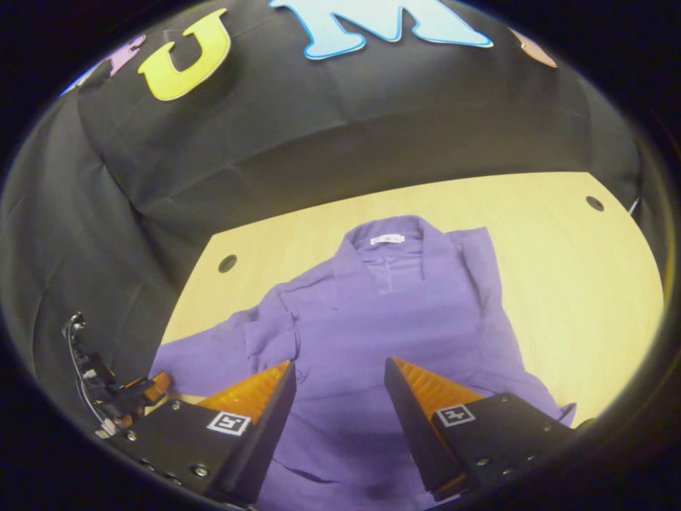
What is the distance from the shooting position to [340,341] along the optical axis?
26.7cm

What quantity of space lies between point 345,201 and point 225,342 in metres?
0.418

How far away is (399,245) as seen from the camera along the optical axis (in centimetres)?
35.1

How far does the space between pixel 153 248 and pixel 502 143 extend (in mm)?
1180

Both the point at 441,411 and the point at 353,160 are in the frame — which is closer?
the point at 441,411

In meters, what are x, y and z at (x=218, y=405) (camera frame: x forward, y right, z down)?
(0.073, -0.056, 0.079)

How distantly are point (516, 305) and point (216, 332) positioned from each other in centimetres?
46.2

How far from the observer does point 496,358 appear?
16.8 centimetres

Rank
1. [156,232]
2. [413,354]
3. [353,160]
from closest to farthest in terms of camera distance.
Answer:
1. [413,354]
2. [353,160]
3. [156,232]

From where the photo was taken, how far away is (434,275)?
0.914ft

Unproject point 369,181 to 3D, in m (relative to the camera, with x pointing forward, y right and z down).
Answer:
(0.473, 0.064, -0.184)

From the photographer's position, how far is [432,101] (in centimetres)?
30.3

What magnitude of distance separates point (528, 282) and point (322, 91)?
486mm

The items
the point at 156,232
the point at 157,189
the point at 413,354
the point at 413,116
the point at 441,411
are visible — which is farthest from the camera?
the point at 156,232

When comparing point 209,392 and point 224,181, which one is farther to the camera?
point 224,181

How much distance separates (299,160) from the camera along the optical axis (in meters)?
0.444

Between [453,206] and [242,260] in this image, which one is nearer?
[453,206]

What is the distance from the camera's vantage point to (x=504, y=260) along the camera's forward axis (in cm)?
27.5

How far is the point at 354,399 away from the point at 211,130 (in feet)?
1.998

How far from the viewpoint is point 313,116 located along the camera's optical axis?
36.1 centimetres

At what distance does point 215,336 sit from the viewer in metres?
0.326

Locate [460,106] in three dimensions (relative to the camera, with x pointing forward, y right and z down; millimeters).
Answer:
(299, 231, -321)

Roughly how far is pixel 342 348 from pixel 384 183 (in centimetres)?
38.8
